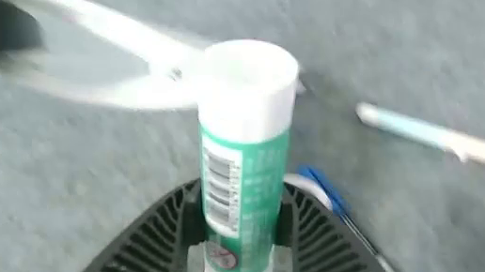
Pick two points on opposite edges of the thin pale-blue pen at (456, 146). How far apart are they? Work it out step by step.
Physical span ≈ 1.6 cm
Edges: (454, 154), (461, 132)
Apparent span = √((461 − 454)² + (154 − 132)²) = 23 px
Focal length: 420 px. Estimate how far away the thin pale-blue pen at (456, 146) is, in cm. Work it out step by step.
Distance = focal length × physical span / apparent span = 420 × 1.6 / 23 = 29.2 cm
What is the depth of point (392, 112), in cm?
32.0
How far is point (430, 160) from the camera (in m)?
0.297
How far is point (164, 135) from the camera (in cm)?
35.0
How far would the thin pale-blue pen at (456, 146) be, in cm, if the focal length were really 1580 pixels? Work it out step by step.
Distance = focal length × physical span / apparent span = 1580 × 1.6 / 23 = 109.9 cm
